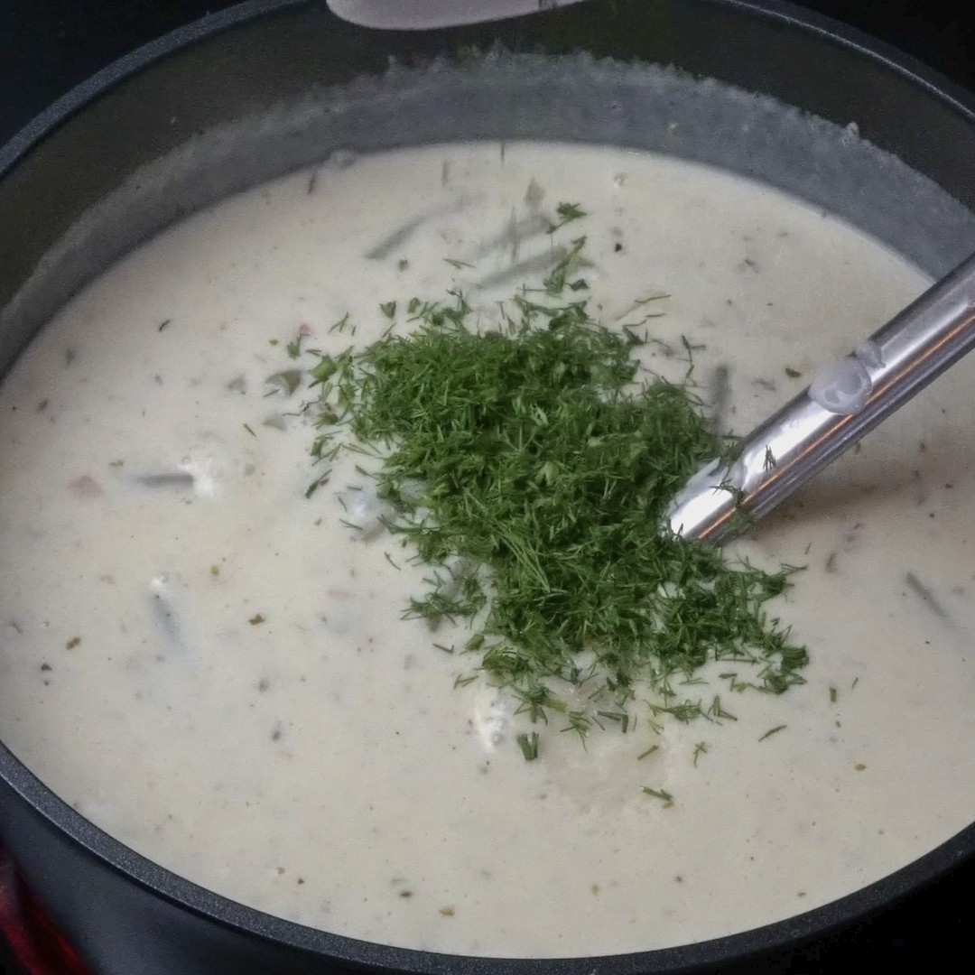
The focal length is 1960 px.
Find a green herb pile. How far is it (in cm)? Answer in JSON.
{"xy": [553, 503], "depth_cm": 41.5}
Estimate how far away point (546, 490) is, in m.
0.420
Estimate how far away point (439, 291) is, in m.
0.481
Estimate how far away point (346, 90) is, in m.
0.494
